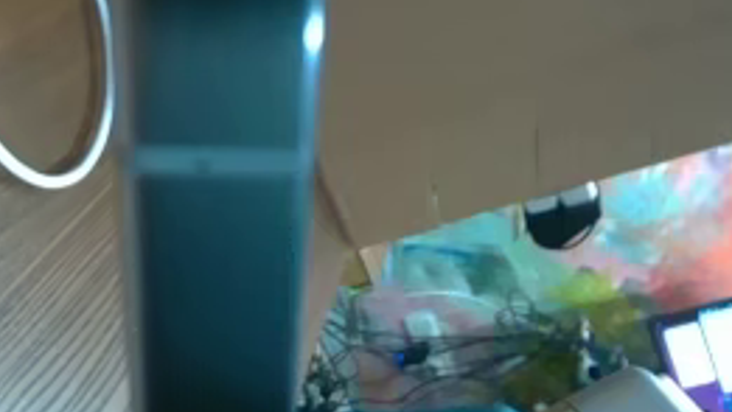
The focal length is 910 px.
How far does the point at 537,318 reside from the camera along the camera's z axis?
2541 millimetres

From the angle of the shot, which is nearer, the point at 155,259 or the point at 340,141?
the point at 155,259

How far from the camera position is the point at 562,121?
93.9 centimetres

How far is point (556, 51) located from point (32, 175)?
552 mm

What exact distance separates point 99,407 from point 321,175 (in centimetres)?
48.9

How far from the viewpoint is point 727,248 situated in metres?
2.43

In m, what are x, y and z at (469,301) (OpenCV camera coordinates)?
(0.264, 0.251, 2.527)

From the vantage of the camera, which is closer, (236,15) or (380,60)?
(236,15)

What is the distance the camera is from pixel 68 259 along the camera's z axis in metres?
0.56

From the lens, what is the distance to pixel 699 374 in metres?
2.46

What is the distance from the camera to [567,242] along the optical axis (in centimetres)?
150.6

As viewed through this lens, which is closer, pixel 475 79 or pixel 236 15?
pixel 236 15

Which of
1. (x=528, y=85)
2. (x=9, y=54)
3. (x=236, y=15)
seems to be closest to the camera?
(x=236, y=15)

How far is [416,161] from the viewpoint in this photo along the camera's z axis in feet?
3.22

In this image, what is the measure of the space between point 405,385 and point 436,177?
1.67 metres

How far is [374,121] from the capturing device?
0.96 meters

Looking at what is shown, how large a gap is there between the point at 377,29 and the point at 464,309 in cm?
170.9

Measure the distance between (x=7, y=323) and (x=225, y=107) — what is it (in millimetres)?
495

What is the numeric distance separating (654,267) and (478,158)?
1624 millimetres

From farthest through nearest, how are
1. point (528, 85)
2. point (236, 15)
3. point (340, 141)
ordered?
point (340, 141) > point (528, 85) > point (236, 15)

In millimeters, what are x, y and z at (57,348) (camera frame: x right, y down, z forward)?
(-186, 86, 533)

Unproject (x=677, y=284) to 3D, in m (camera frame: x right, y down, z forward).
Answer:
(0.777, 0.194, 2.476)

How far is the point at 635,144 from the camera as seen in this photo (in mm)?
943
